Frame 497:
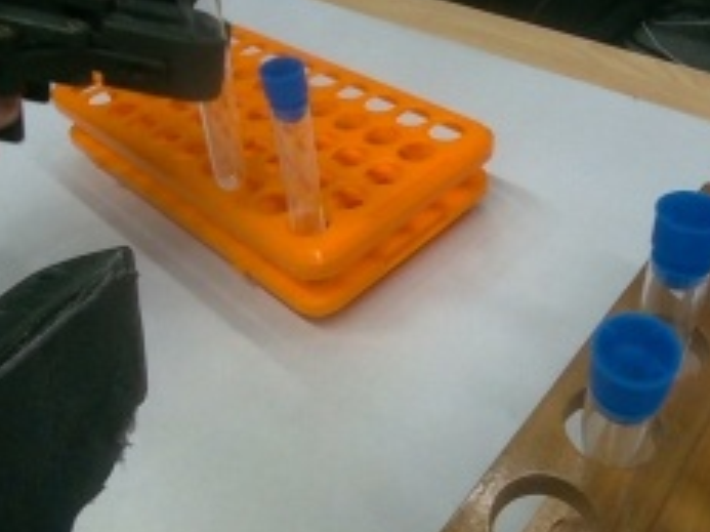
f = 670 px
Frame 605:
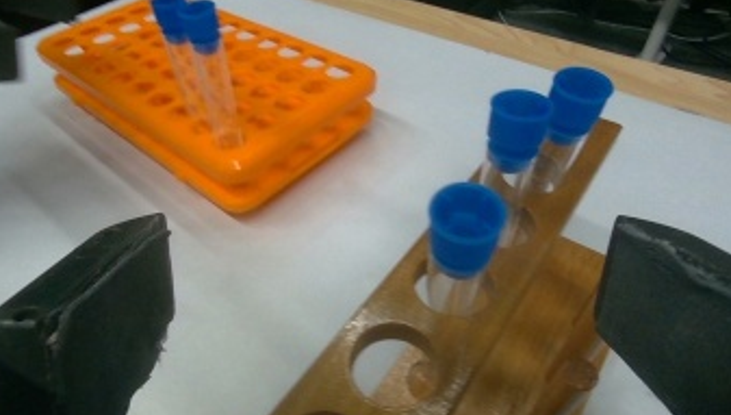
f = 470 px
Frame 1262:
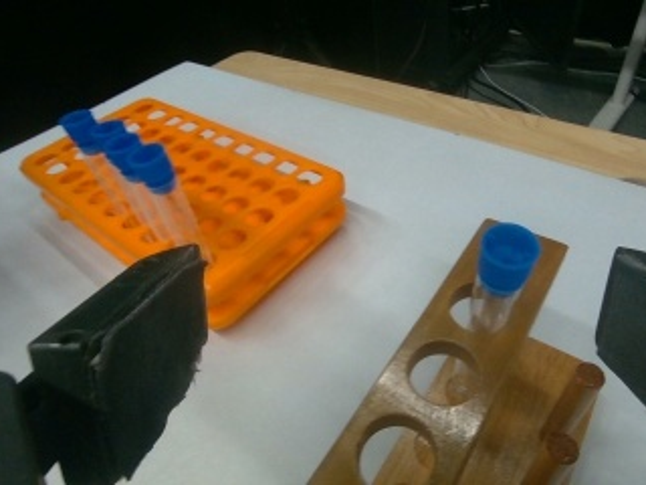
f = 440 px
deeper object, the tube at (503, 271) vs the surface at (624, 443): surface at (624, 443)
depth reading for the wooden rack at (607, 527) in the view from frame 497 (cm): 13.8
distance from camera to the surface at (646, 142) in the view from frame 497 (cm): 37.6
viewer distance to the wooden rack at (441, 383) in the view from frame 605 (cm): 11.6
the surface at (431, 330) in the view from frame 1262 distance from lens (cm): 14.9
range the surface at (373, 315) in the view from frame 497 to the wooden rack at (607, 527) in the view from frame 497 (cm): 17.6
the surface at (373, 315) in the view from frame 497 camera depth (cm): 30.5
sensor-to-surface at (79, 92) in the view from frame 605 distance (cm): 33.3
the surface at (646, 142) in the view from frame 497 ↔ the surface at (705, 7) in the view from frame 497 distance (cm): 181.6
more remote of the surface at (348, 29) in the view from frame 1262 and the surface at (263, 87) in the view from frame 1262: surface at (348, 29) in the view from frame 1262
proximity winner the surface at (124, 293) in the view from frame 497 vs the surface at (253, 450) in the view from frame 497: surface at (124, 293) in the view from frame 497
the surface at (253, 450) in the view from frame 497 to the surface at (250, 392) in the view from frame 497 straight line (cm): 2.8
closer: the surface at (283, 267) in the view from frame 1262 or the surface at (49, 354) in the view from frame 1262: surface at (49, 354) in the view from frame 1262
